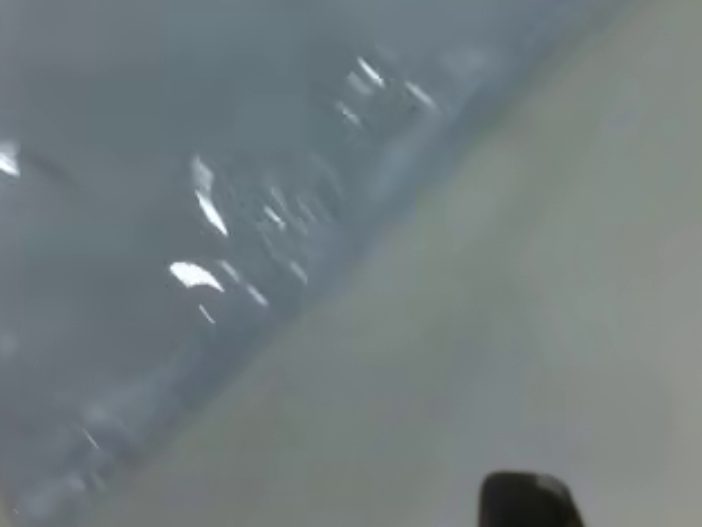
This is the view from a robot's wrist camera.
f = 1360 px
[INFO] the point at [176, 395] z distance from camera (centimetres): 34.5
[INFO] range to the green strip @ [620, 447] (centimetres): Not in view
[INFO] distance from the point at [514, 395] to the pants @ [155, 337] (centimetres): Can't see any pants
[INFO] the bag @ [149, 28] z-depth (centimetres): 35.4
